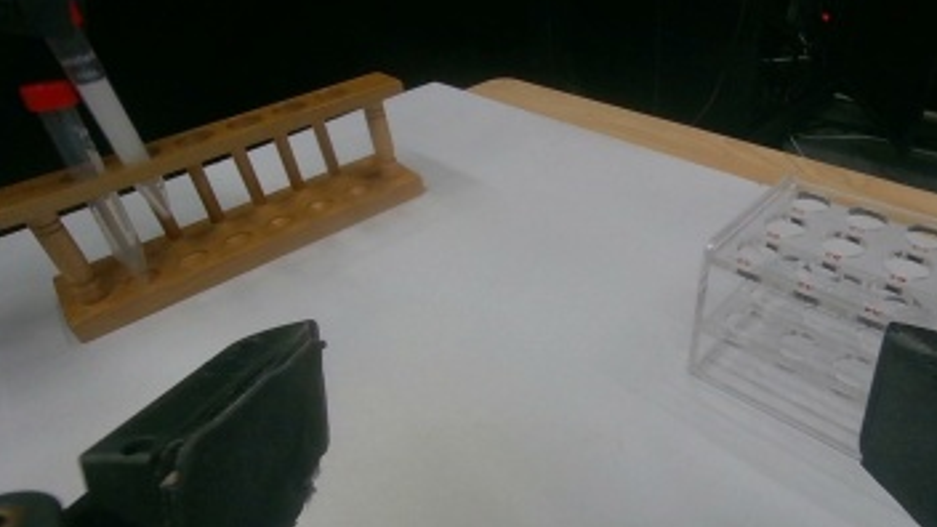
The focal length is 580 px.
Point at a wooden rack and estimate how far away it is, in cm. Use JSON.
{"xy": [203, 254], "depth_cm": 38.0}
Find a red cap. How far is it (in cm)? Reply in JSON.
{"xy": [46, 94], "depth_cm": 28.7}
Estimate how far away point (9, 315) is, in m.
0.37
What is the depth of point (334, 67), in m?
1.24
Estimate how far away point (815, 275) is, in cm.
22.3
